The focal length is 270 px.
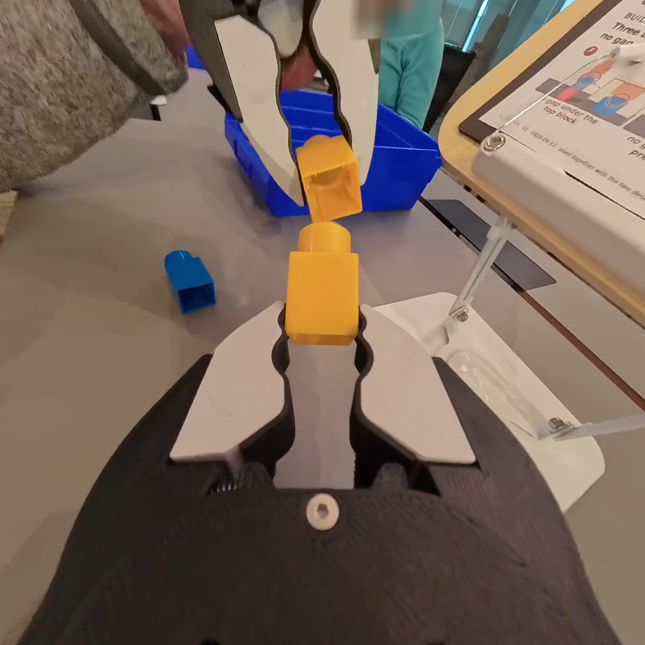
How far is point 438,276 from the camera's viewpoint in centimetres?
38.0

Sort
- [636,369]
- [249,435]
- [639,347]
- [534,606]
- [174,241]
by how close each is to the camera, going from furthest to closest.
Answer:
[639,347], [636,369], [174,241], [249,435], [534,606]

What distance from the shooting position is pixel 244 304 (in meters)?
0.273

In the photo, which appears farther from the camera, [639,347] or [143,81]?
[639,347]

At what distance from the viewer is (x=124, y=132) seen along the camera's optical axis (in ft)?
1.440

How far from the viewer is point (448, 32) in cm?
424.3

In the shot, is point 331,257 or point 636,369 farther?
point 636,369

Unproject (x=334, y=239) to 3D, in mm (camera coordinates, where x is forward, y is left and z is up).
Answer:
(128, -6, 39)

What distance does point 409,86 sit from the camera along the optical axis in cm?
93.6

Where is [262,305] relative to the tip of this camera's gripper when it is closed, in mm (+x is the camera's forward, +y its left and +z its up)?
(134, 62, 10)

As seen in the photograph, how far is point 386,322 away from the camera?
0.366ft

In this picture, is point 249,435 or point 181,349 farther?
point 181,349

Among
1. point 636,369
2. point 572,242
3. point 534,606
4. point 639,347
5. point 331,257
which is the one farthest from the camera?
point 639,347

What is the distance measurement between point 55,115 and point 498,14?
21.707ft

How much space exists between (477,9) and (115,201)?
6534mm

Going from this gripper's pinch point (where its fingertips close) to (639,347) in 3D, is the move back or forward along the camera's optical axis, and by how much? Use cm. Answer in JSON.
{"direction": "forward", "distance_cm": 23.5}

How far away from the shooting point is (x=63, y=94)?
208 millimetres

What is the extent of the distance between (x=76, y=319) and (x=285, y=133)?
8.76 inches

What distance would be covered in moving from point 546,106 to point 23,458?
1.293 feet

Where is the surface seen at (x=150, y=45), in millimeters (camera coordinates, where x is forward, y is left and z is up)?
(200, 127, 205)

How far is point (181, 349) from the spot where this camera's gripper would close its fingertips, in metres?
0.149

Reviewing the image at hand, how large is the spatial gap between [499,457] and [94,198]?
44.7 centimetres

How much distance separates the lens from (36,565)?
0.453ft

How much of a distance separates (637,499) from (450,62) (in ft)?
4.469

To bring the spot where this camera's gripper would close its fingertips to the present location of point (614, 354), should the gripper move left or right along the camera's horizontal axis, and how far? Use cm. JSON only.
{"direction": "right", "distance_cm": 38.5}

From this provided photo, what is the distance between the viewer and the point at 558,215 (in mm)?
144

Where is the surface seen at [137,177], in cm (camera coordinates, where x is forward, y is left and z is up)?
(36.9, 25.2, 19.7)
